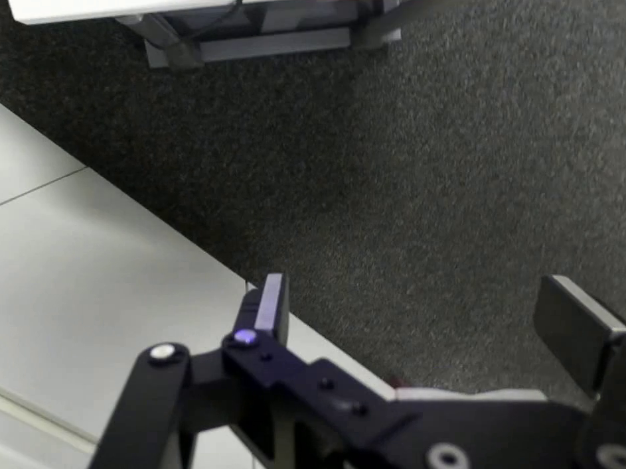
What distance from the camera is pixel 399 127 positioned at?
153.5 centimetres

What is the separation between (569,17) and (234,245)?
1318mm

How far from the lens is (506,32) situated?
1558mm

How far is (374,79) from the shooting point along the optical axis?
1498mm

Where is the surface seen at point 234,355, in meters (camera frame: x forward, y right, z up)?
(0.111, -0.018, -0.028)

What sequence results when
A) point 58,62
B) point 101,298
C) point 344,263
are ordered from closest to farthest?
point 101,298 < point 58,62 < point 344,263

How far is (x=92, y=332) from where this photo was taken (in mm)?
625

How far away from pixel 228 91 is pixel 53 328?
991 mm

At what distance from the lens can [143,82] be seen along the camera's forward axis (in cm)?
136.2

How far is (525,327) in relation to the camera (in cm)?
170.5

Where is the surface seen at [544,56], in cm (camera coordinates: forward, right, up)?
(158.8, 76.5, 58.8)

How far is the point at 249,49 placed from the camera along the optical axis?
4.535ft

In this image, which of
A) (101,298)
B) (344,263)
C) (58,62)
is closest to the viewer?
(101,298)

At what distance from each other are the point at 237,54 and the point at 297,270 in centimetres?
65.6

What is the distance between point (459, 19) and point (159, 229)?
111.5 centimetres

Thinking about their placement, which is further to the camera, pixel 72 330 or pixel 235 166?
pixel 235 166

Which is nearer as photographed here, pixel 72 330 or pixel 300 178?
pixel 72 330

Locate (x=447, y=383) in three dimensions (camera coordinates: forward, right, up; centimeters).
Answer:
(169.8, 47.5, -52.5)

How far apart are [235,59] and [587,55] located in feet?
3.824

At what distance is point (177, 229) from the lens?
148.0 cm

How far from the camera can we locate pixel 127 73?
135.0 centimetres

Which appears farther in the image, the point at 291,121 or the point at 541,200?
the point at 541,200

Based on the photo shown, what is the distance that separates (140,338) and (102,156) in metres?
0.855
